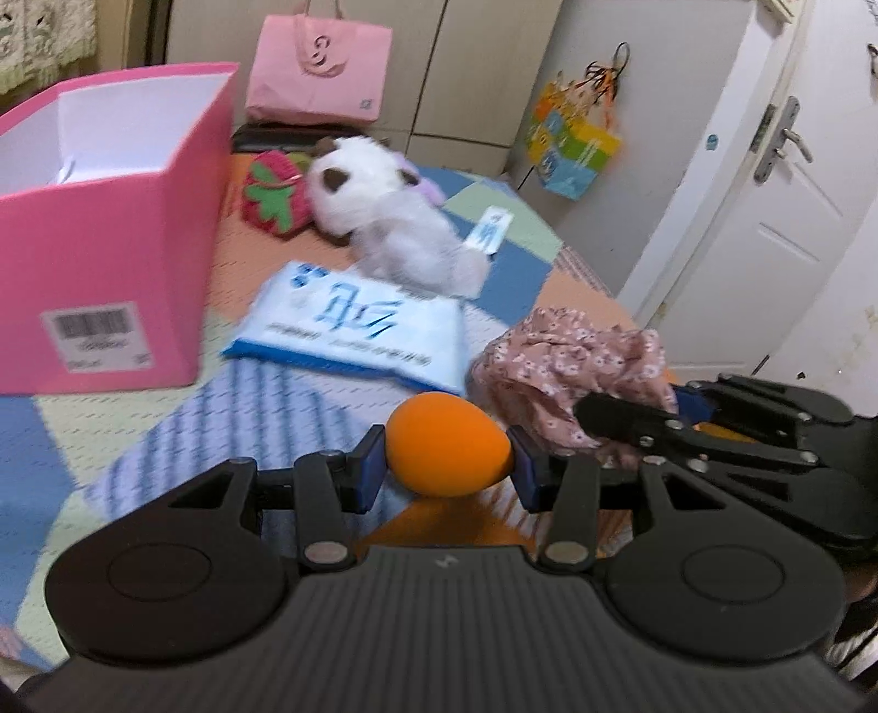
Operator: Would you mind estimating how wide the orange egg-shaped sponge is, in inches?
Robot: 1.8
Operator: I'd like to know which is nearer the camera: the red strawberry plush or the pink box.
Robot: pink box
